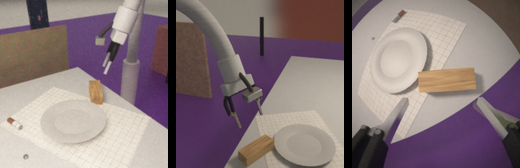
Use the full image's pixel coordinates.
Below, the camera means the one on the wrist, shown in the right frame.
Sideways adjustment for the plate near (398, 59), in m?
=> 0.125 metres left
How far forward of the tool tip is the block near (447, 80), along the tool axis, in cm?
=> 8.7 centimetres
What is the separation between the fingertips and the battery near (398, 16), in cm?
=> 36.1 centimetres
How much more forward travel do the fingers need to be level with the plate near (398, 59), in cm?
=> 16.0 centimetres
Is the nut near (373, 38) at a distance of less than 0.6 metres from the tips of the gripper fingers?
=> yep
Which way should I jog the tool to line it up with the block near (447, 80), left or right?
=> right
